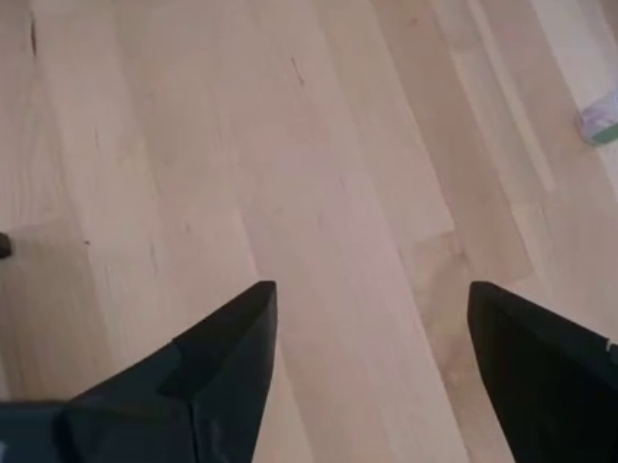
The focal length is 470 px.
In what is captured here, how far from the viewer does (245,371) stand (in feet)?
0.277

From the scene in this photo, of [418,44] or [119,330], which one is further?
[418,44]

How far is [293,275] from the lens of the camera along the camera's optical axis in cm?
30.4

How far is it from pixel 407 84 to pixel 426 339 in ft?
0.614

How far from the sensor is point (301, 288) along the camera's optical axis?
0.303 m

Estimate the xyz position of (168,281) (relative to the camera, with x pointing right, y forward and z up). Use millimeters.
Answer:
(-85, 291, -30)

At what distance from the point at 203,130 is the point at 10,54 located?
131 millimetres

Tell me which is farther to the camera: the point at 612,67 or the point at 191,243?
the point at 612,67

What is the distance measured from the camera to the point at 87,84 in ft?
1.022

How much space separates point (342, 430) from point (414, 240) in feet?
0.431

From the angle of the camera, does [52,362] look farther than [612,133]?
No

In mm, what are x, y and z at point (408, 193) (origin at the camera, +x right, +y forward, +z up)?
(71, 331, 27)

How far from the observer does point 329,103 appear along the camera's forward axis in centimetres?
33.7

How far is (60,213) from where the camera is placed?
0.290 m

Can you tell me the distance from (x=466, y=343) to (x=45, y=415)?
309 millimetres

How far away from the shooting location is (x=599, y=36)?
0.394 meters

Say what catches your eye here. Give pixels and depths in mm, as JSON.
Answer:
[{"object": "green label", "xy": [614, 132], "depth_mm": 341}]

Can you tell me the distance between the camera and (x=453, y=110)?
1.156 ft
